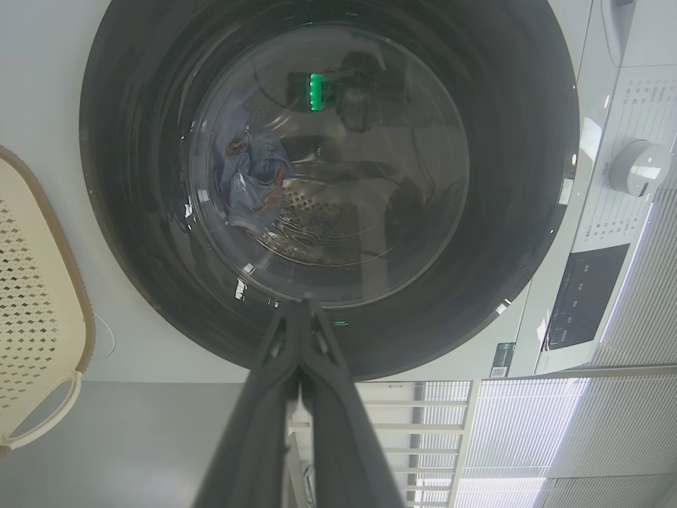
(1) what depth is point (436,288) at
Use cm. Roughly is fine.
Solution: It's 42 centimeters away.
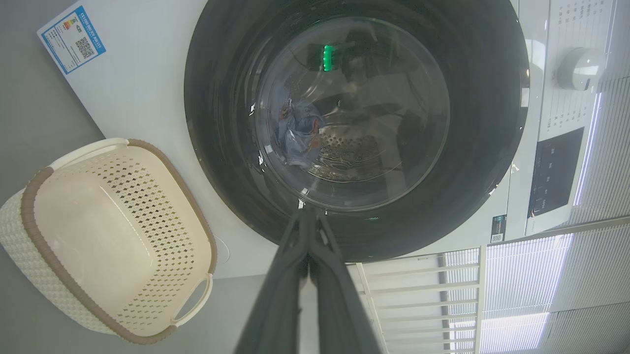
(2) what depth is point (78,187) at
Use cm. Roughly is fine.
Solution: It's 41 centimeters away.
